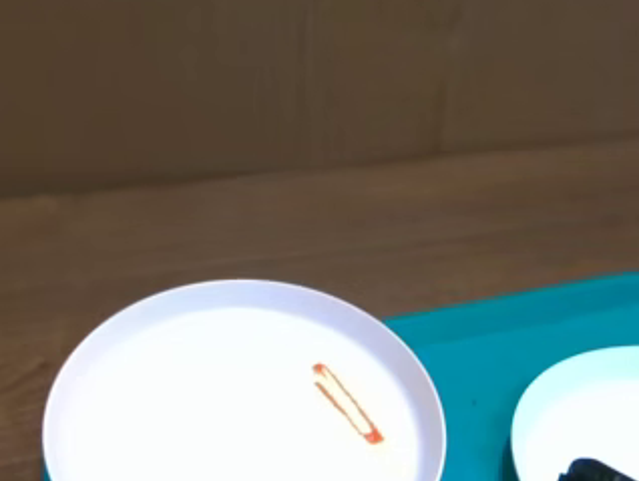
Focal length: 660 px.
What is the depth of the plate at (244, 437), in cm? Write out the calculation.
Actual size ~ 18.1 cm
Edges: (43, 438), (445, 438)
Size in pixels = 445 - 43 = 402 px
Distance = focal length * actual size / size in pixels = 660 * 18.1 / 402 = 29.7 cm
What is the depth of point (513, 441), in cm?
29.5
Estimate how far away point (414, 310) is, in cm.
42.7
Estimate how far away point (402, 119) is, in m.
0.64
